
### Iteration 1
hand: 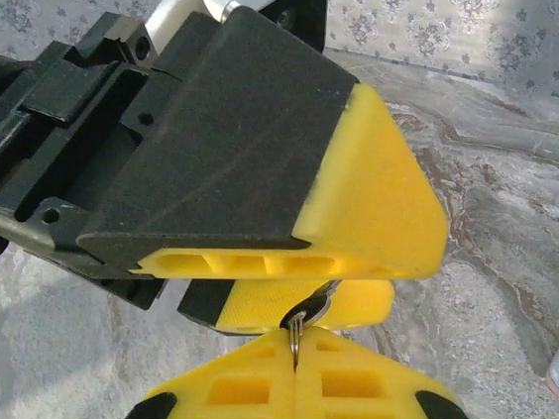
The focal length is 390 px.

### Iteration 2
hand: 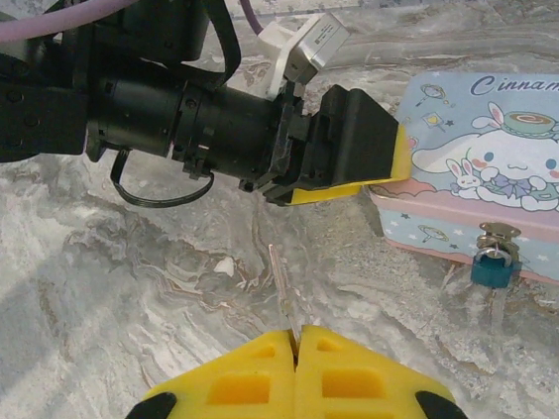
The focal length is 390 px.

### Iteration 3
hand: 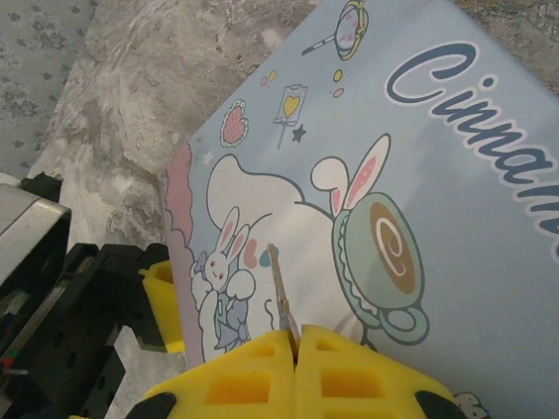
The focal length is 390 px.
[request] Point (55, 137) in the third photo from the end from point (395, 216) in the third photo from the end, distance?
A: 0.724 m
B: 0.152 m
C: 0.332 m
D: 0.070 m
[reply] D: 0.070 m
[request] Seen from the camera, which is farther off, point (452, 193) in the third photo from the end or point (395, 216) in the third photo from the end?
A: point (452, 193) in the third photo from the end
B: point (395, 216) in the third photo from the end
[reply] A: point (452, 193) in the third photo from the end
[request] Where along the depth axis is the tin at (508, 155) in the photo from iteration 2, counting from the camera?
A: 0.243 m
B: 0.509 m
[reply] A: 0.243 m
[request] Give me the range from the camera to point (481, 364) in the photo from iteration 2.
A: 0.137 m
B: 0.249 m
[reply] B: 0.249 m
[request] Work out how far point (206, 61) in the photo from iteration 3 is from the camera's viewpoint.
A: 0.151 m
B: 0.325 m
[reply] B: 0.325 m
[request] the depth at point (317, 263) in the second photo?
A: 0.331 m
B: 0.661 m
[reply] A: 0.331 m
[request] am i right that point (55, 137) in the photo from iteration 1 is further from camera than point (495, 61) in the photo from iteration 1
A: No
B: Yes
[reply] A: No
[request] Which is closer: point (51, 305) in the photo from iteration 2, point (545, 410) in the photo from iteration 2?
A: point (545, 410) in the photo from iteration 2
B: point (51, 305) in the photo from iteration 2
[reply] A: point (545, 410) in the photo from iteration 2
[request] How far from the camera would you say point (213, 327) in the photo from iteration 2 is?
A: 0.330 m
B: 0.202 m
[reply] A: 0.330 m
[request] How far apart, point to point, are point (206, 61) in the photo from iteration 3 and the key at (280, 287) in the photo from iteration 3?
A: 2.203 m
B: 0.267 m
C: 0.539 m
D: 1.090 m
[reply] B: 0.267 m
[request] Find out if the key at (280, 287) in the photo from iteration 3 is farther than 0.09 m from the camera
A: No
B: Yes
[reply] B: Yes
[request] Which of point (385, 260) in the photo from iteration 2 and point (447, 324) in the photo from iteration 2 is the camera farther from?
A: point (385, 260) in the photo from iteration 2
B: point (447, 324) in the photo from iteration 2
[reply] A: point (385, 260) in the photo from iteration 2
